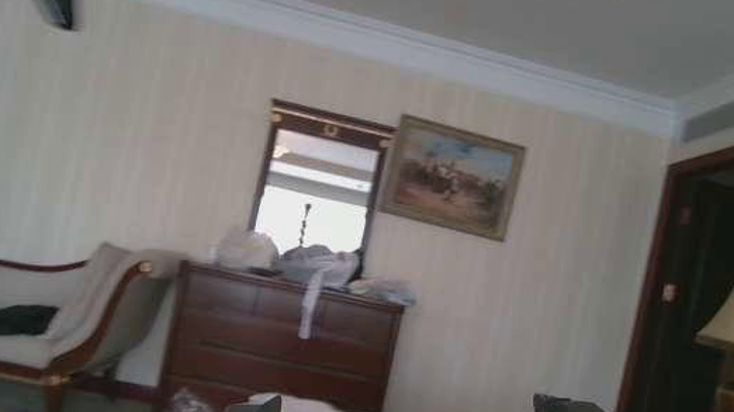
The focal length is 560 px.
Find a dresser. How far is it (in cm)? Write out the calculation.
Location: (281, 333)
Edge pixels: (168, 340), (386, 379)
Apparent span = sqrt((386 - 168)^2 + (379 - 340)^2) = 221 px
Actual span ≈ 114.4 cm
Depth = focal length * actual span / apparent span = 560 * 114.4 / 221 = 289.9 cm
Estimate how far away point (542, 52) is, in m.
3.285
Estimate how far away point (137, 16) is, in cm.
321.4
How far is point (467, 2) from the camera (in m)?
2.906
